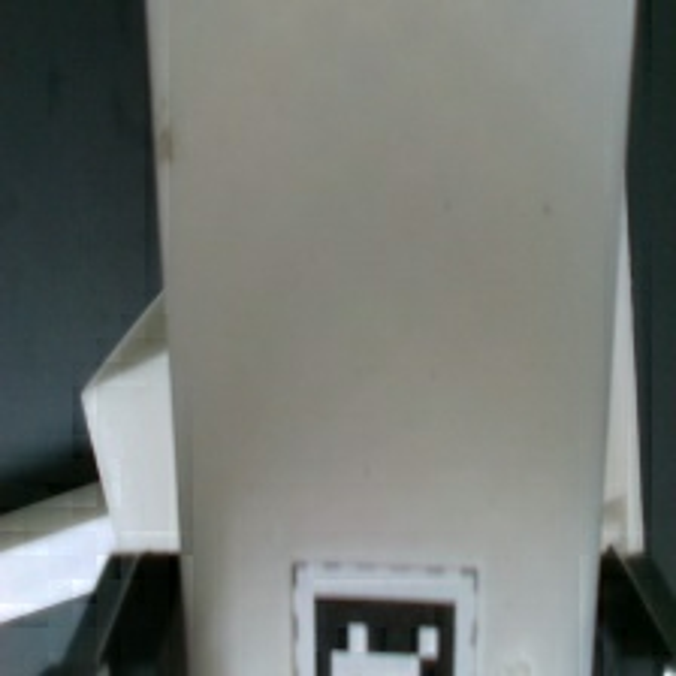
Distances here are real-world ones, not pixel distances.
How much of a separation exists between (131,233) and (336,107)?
0.20 metres

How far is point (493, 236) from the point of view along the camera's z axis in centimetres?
6.3

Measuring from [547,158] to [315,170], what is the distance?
3.0 cm

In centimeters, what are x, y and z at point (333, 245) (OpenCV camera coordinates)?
(-0.1, -0.7, 6.4)

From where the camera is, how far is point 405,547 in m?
0.07

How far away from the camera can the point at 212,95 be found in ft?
0.20

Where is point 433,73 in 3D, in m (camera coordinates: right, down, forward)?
(0.012, -0.019, 0.061)

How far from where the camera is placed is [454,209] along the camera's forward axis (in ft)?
0.21

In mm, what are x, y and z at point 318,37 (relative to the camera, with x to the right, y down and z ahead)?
(-3, -21, 61)

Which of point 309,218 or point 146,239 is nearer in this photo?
point 309,218

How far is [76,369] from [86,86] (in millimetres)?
80

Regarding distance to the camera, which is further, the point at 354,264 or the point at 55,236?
the point at 55,236

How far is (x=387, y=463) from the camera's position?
67mm

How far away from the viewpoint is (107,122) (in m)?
0.23

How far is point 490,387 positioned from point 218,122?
0.136 ft

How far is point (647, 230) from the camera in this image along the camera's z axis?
0.24 m

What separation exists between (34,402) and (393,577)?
9.57 inches

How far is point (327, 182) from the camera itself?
0.206 ft

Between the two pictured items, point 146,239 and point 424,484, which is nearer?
point 424,484

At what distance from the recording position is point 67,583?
0.841 ft
